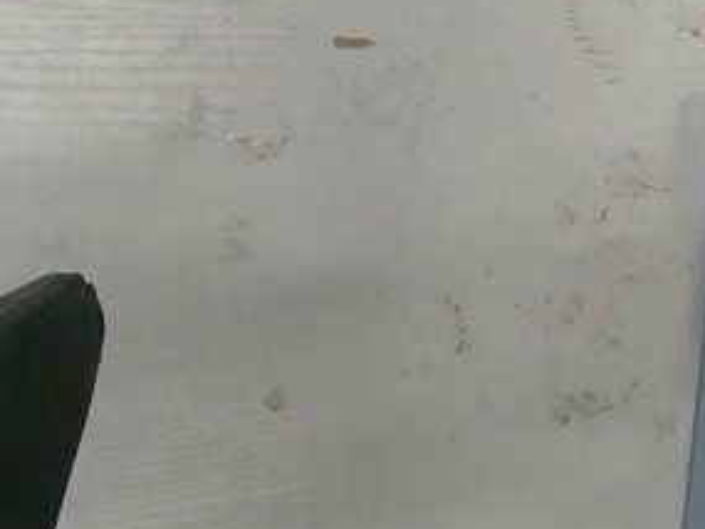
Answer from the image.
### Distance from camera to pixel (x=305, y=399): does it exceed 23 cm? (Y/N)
Y

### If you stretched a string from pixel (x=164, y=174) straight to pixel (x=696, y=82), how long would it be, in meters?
0.179 m

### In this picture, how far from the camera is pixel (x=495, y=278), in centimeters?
34.3 cm

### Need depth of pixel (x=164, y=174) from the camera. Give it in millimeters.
315 mm

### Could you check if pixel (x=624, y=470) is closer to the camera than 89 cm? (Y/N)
Y

